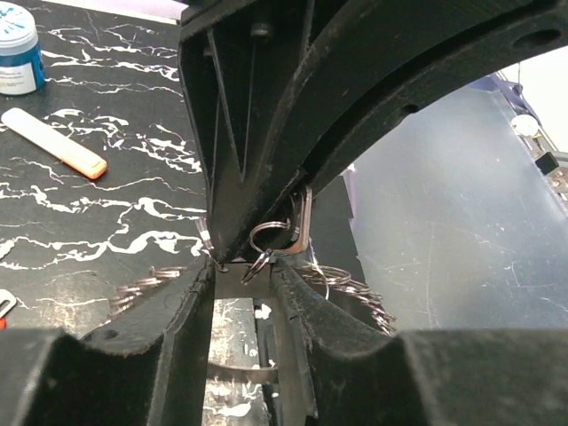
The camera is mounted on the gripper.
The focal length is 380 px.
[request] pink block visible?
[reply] no
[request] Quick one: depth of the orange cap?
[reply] 363 mm
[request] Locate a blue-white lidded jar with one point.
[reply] x=6, y=49
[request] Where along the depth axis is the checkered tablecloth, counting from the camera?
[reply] not visible
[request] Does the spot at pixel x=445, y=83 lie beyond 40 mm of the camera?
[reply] yes
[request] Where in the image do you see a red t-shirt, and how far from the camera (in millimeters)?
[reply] no red t-shirt visible
